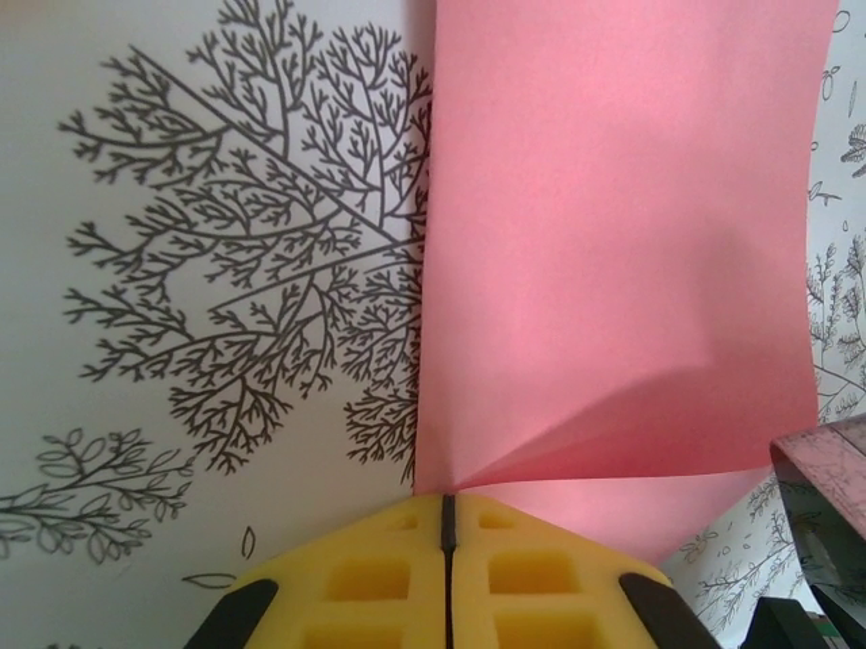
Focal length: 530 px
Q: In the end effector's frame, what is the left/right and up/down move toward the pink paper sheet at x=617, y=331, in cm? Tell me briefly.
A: You'd move 3 cm to the right and 3 cm up.
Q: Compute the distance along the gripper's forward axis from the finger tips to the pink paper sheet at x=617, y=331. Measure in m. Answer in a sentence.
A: Along the gripper's pointing direction, the pink paper sheet at x=617, y=331 lies ahead of the fingertips by 0.02 m.
